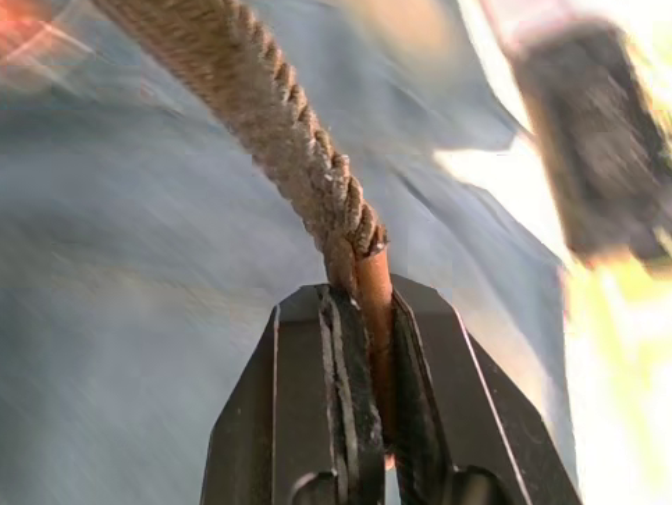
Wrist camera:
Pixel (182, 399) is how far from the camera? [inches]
Pixel (182, 399) sits about 6.7 inches away.
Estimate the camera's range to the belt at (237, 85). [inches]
Depth: 3.4 inches.
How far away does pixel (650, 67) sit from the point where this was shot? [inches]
About 21.4 inches.
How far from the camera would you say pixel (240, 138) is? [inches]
Estimated at 3.5 inches.
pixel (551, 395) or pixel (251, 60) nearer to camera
Pretty sure it's pixel (251, 60).
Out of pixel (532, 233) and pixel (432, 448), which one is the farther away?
Probably pixel (532, 233).
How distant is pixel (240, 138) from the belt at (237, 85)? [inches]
My estimate is 0.3 inches.
